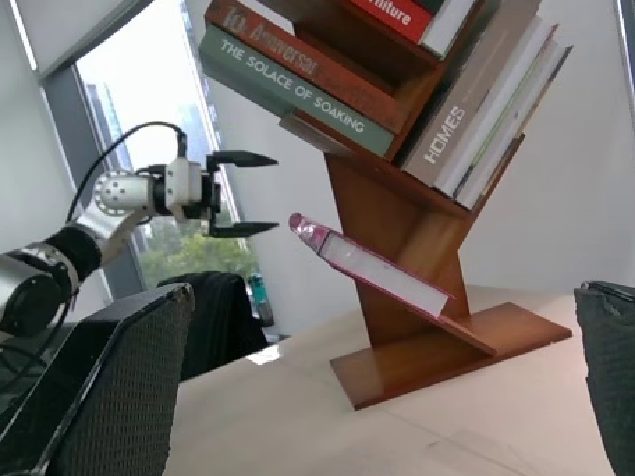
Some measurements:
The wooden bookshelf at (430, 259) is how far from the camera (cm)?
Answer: 63.7
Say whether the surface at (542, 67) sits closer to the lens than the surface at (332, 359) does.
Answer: yes
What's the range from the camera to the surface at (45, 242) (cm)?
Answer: 59.6
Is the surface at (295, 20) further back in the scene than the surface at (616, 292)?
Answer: yes
